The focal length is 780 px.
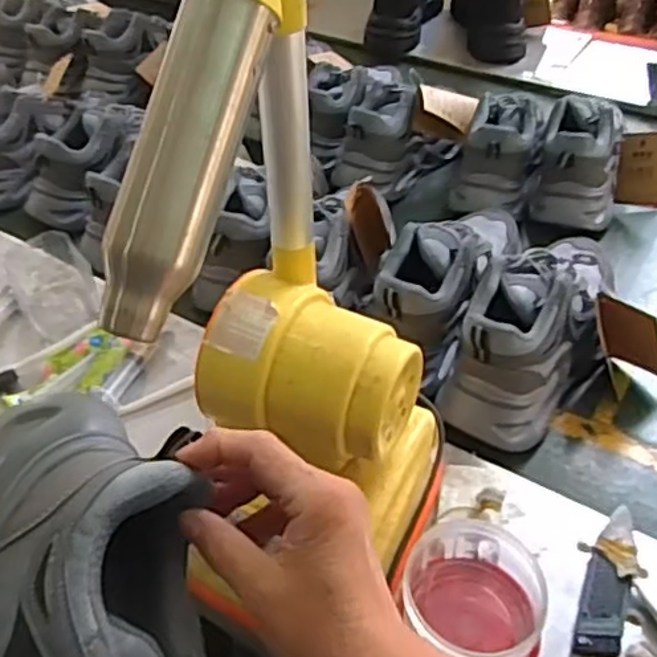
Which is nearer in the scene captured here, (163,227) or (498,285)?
(163,227)

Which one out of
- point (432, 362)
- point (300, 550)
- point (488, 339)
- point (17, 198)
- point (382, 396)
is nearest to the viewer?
point (300, 550)

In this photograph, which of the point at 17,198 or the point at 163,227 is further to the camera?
the point at 17,198

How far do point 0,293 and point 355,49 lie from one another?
2.825ft

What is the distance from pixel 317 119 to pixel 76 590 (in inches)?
33.90

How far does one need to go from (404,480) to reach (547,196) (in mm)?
543

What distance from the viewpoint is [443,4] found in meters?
1.552

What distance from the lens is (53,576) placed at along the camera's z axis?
372 mm

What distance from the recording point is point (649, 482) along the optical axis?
768 mm

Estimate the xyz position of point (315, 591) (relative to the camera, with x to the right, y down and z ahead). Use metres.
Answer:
(-0.006, 0.114, 0.363)

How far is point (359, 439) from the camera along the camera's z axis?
57.8 cm

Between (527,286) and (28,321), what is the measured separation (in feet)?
1.805

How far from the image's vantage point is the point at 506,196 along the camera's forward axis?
3.477ft

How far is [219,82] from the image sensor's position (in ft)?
1.394

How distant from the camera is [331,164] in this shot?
1.136 meters

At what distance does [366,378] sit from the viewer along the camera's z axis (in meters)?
0.568

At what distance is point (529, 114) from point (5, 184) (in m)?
0.754

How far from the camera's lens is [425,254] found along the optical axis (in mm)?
838

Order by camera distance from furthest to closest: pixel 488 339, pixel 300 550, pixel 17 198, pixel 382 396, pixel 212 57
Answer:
pixel 17 198 > pixel 488 339 > pixel 382 396 > pixel 212 57 > pixel 300 550

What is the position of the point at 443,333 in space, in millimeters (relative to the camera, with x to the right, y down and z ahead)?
(119, 3, 825)

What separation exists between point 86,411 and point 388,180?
0.736 metres

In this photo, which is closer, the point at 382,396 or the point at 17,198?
the point at 382,396

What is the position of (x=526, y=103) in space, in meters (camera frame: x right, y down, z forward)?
(0.284, -0.322, 1.096)
